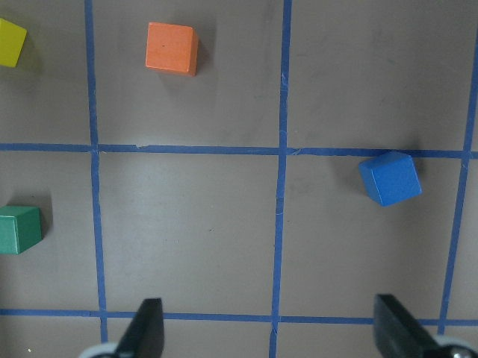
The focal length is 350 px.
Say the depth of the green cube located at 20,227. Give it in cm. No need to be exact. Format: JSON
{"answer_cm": 43}
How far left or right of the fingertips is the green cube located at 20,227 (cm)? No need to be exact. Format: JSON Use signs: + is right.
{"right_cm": -29}
